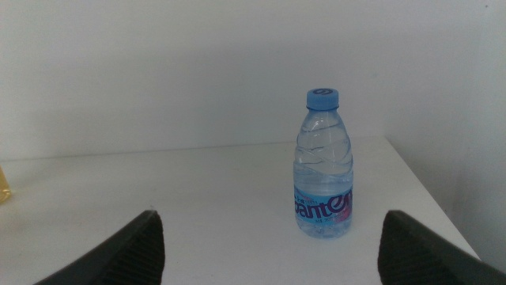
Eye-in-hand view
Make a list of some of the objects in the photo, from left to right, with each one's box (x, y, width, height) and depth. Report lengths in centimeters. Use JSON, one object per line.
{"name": "yellow object", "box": [0, 167, 11, 36], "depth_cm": 54.0}
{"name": "clear plastic water bottle", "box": [293, 89, 60, 149], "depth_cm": 36.9}

